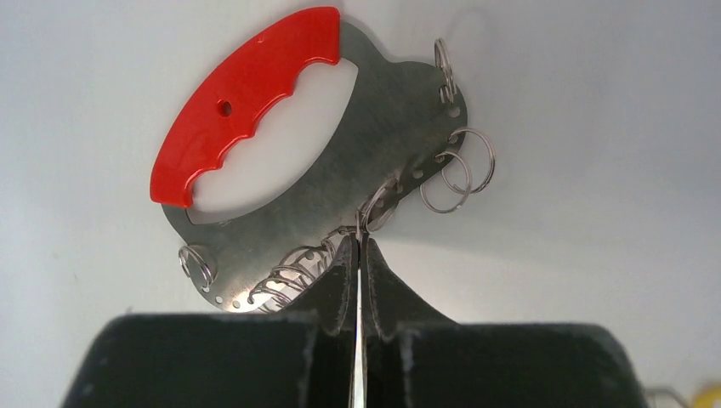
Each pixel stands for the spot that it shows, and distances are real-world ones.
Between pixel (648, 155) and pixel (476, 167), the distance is 5.8 centimeters.
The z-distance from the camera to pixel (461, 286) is 15.5 centimeters.
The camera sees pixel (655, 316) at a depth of 14.1 centimeters.
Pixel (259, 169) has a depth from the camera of 16.1 centimeters.
